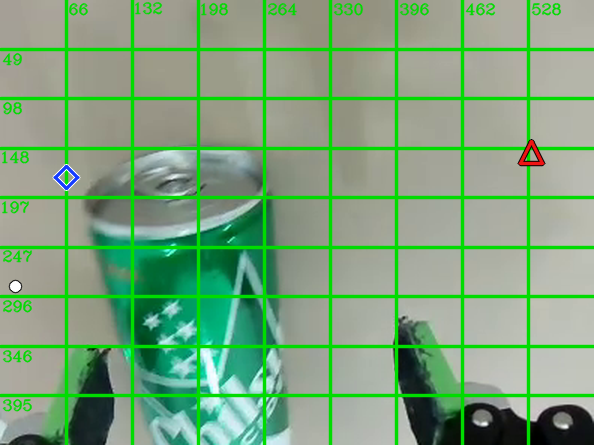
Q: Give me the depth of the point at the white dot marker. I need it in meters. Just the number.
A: 0.207
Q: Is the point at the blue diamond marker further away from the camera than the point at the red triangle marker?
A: Yep.
